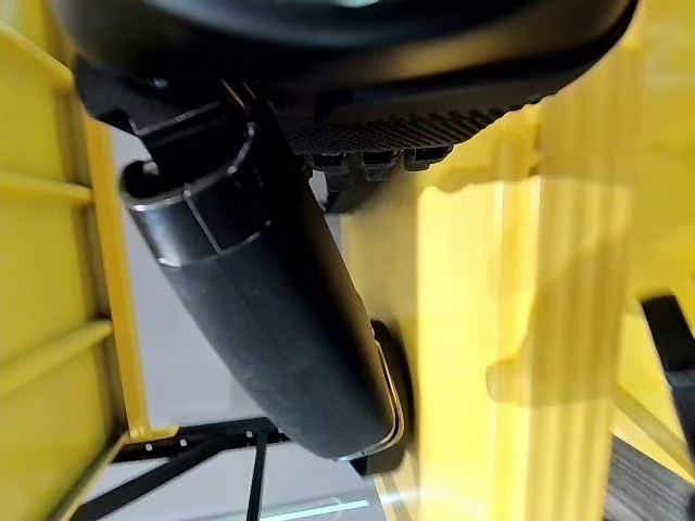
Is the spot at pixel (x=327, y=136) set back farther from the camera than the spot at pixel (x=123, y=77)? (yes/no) yes
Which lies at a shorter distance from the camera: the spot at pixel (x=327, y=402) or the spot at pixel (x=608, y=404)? the spot at pixel (x=327, y=402)
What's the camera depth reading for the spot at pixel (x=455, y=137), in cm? about 7.2 cm
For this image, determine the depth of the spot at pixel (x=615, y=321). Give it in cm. about 11.8 cm
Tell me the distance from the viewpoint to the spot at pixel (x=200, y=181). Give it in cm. about 4.7 cm
